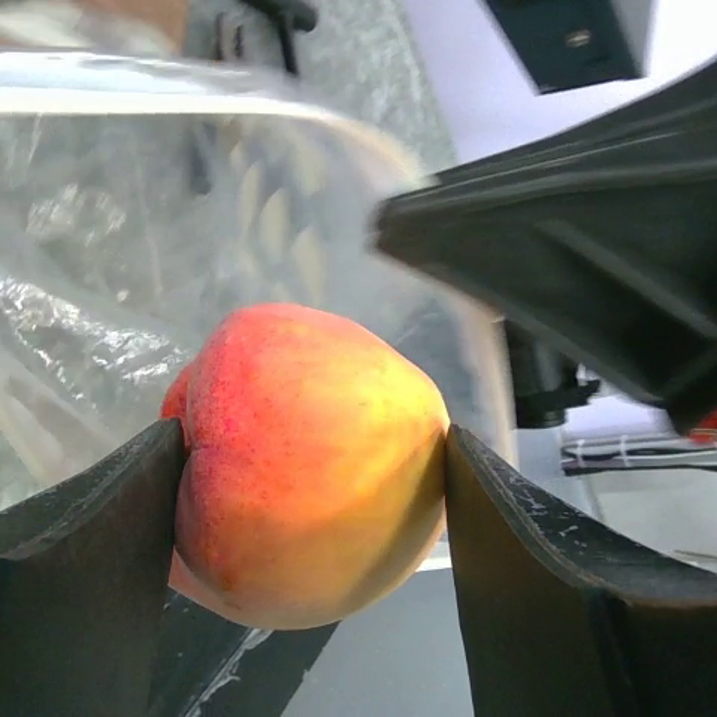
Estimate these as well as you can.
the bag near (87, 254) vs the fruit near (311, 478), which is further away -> The bag.
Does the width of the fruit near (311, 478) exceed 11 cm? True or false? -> False.
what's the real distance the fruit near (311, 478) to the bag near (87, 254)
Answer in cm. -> 25.4 cm.
